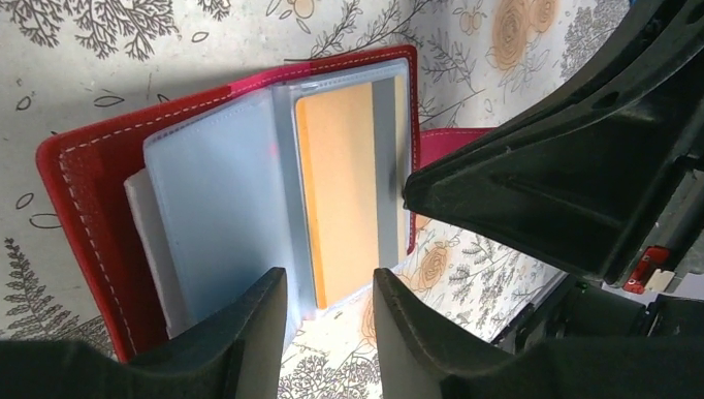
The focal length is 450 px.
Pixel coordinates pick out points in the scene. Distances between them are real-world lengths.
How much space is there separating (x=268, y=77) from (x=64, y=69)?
6.0 centimetres

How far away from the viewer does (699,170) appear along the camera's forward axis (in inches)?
5.74

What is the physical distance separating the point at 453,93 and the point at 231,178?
5.63 inches

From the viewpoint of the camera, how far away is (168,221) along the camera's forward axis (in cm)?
11.1

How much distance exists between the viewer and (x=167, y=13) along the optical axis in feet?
0.408

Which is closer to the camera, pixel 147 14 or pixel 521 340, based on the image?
pixel 147 14

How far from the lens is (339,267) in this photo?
17.8cm

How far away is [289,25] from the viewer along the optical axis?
0.153 meters

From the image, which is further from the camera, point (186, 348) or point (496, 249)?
point (496, 249)

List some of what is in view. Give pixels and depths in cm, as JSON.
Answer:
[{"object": "holder", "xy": [88, 211], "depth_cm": 10.2}, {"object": "yellowish credit card", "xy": [342, 189], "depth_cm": 16.9}]

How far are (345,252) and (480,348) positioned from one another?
4.12 inches

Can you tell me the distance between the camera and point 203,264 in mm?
124

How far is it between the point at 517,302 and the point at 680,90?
0.265m

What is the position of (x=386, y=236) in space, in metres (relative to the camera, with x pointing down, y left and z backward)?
(0.016, -0.015, -0.197)

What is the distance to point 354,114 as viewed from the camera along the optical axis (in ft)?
0.538

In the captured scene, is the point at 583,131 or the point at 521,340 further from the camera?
the point at 521,340

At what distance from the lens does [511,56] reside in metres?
0.265

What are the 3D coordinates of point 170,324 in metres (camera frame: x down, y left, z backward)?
(0.033, 0.048, -0.115)
